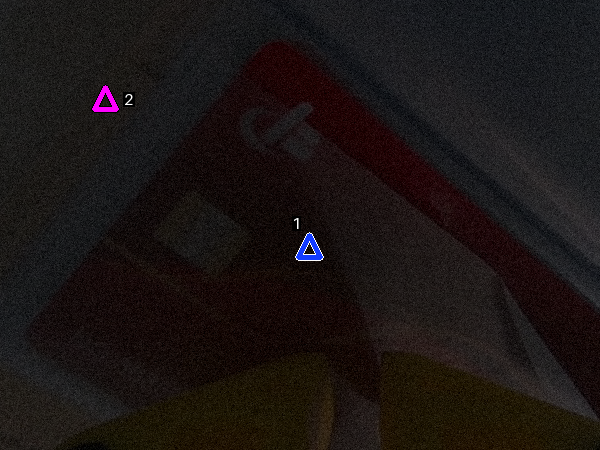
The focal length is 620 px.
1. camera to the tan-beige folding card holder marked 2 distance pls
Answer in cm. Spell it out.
Nine centimetres.
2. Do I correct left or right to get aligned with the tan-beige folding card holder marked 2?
Left.
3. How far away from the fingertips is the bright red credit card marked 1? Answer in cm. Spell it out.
Two centimetres.
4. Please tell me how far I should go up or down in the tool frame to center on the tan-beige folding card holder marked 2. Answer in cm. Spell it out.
Four centimetres up.
